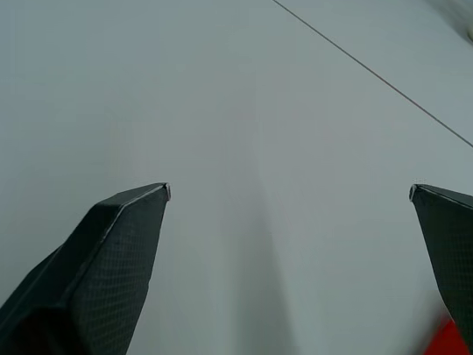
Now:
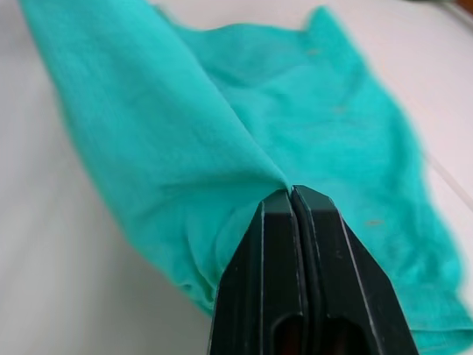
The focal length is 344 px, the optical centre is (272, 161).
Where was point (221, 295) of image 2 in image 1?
on the gripper
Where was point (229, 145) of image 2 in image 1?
out of view
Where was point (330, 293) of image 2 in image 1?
on the gripper
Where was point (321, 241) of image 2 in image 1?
on the gripper
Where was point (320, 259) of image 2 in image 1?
on the gripper
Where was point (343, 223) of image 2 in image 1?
on the gripper
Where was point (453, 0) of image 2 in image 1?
out of view
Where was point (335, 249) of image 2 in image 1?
on the gripper
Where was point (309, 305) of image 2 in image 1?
on the gripper
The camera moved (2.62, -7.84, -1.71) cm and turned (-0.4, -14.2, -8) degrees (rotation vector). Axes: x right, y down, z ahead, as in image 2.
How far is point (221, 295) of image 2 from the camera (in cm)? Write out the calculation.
Match in image 1: it moves with the camera, so can't triangulate
Depth by eye ≈ 6.1 cm
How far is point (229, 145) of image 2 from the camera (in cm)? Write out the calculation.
Match in image 1: out of view, so can't triangulate
Depth by eye ≈ 10.1 cm
